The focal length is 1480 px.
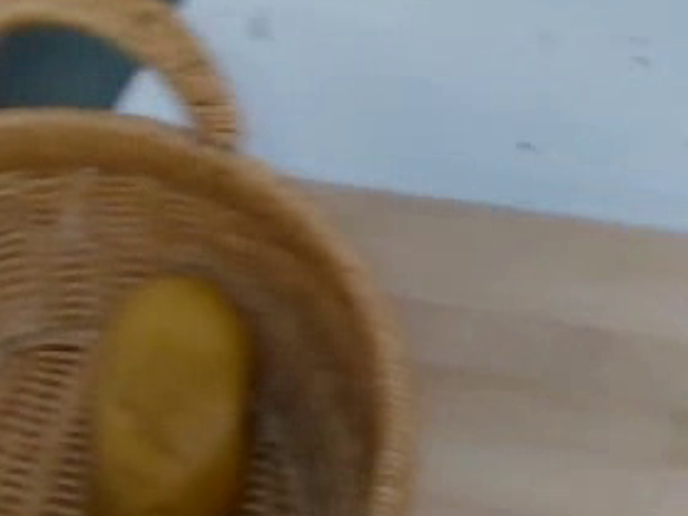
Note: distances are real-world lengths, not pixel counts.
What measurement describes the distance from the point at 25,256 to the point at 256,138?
0.383ft

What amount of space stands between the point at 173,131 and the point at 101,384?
0.087m

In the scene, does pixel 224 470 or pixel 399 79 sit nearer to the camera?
pixel 224 470

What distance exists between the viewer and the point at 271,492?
0.484 m

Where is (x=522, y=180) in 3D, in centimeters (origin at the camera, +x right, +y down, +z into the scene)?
(6.8, -3.0, 57.2)

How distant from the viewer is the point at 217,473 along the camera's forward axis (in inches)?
17.65

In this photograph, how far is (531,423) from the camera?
0.493 metres

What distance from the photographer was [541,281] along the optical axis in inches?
20.69

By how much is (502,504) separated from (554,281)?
8.9 centimetres

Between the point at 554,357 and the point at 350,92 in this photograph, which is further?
the point at 350,92

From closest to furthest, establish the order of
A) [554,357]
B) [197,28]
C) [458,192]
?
1. [554,357]
2. [458,192]
3. [197,28]

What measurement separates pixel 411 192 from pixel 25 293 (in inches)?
5.65

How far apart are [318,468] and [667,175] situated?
184 millimetres

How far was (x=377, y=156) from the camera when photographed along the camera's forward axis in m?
0.593

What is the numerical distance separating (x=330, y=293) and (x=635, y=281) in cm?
11.9

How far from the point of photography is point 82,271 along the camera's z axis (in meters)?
0.536

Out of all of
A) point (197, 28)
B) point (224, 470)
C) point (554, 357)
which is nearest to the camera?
point (224, 470)

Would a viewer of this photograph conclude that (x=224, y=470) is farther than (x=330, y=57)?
No

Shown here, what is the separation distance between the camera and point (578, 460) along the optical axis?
482mm

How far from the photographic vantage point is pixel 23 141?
512 mm

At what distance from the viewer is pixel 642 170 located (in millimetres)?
563

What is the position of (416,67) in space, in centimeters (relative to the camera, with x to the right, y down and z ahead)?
(3.0, -7.8, 61.6)

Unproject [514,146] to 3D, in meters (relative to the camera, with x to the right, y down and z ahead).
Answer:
(0.067, -0.044, 0.582)
